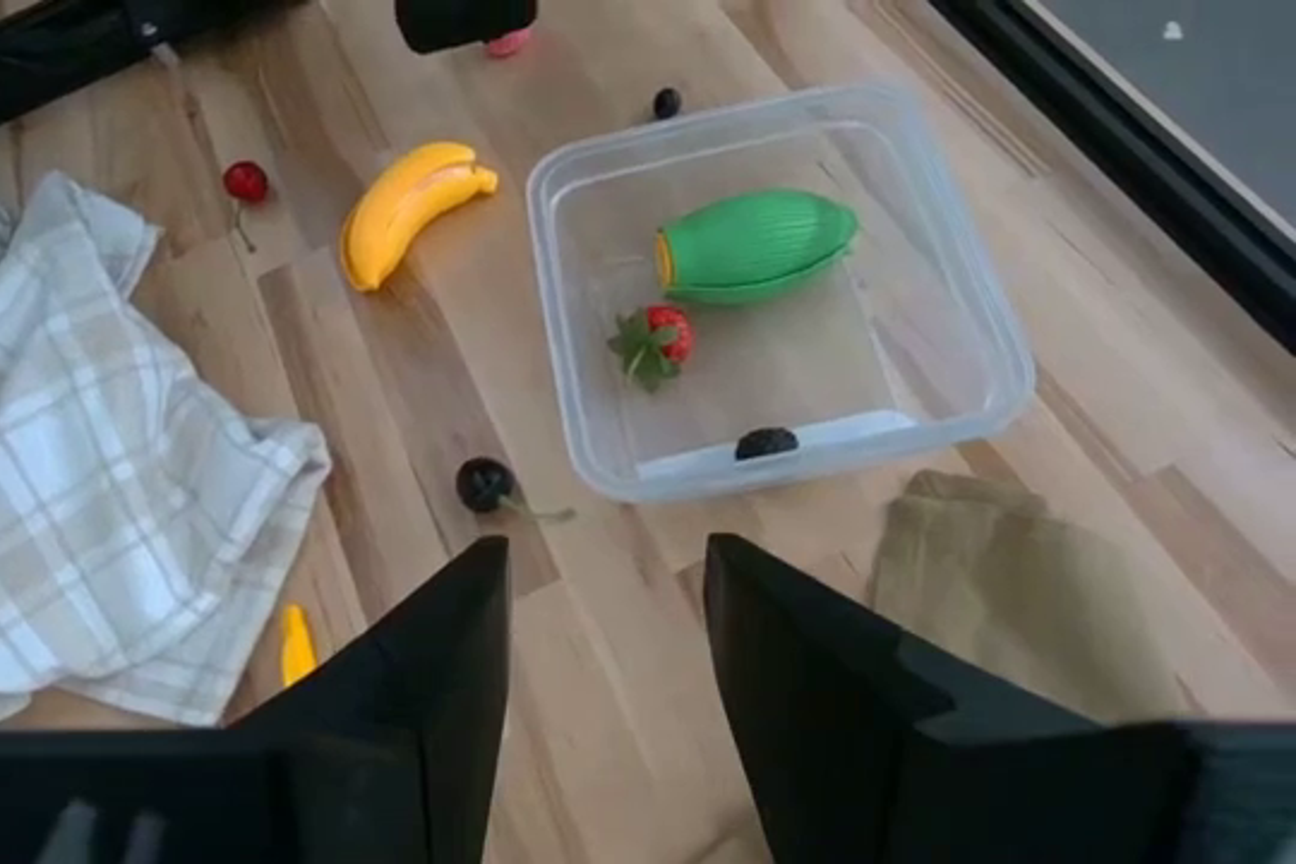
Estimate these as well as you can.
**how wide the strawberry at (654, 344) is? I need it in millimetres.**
36mm

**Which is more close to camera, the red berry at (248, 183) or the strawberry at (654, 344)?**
the strawberry

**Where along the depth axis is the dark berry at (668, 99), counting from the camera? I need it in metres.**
0.42m

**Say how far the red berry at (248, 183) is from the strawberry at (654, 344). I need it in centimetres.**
26cm

